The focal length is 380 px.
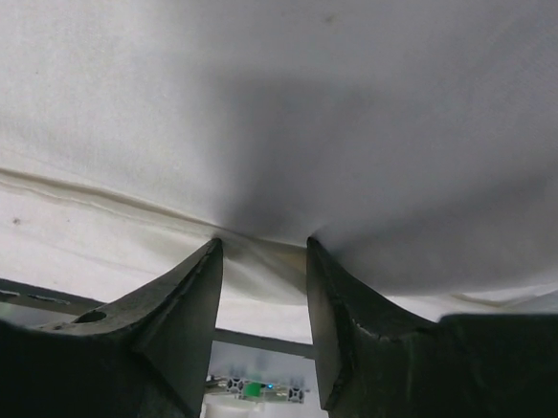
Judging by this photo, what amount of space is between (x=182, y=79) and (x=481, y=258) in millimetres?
119

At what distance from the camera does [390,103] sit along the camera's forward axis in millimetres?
80

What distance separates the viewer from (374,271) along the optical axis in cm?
15.3

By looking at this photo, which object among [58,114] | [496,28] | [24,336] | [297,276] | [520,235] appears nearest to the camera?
[24,336]

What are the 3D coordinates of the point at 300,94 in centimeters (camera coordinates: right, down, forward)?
(0.4, -2.5, 8.0)

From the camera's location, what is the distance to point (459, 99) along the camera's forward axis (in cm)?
7.7

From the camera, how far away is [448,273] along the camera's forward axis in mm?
148

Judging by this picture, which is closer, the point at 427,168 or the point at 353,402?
the point at 353,402

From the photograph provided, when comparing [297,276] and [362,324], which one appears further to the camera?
[297,276]

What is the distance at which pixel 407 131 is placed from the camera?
86mm

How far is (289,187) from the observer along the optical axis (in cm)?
11.0

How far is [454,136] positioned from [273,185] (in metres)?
0.05

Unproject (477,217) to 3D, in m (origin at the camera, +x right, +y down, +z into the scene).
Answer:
(0.060, 0.003, 0.114)

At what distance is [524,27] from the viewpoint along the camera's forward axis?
0.06m

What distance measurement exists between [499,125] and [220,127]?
6.3cm

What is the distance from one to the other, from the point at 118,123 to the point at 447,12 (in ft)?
0.25

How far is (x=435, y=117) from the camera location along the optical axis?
0.268ft

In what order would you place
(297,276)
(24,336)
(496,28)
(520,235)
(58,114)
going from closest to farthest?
1. (24,336)
2. (496,28)
3. (58,114)
4. (520,235)
5. (297,276)

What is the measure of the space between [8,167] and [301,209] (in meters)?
0.09

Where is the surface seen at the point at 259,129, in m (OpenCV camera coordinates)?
(-0.005, -0.019, 0.091)

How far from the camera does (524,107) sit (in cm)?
7.7

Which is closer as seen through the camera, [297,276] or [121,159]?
[121,159]

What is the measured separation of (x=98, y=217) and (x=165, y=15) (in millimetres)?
93
